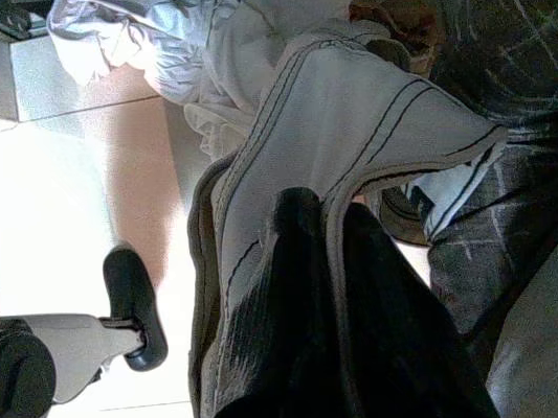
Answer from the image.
Input: What's the z-distance of the cream garment at 370,100 from the camera? (Unit: m) No need to be exact. Answer in JSON.
Output: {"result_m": 0.12}
Input: depth check: the surface at 22,103 vs the surface at 244,32, which is farther
Answer in JSON.
Output: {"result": "surface at 22,103"}
Input: Taking 0.75 m as the threshold, is the surface at 72,24 beyond it from the camera? Answer in JSON.
Output: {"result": false}
Input: How far are the surface at 244,32 and the cream garment at 370,100 from each other? (Unit: m) No need to be exact. Answer in JSON.
Output: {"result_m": 0.49}
Input: What depth would a depth sensor at the camera report for the surface at 519,255? (Unit: m) No need to be exact. Answer in JSON.
Output: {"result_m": 0.21}
Input: Of the two, the surface at 521,269 and the surface at 47,158, which is closest to the camera? Answer in JSON.
Output: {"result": "surface at 521,269"}
Input: Now find how far the surface at 271,286 is from the surface at 521,269. (Unit: m) No need to be exact. Answer in JSON.
Output: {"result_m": 0.19}
Input: Depth to the surface at 271,286, please. (Unit: m) No need to be exact. Answer in JSON.
Output: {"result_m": 0.07}
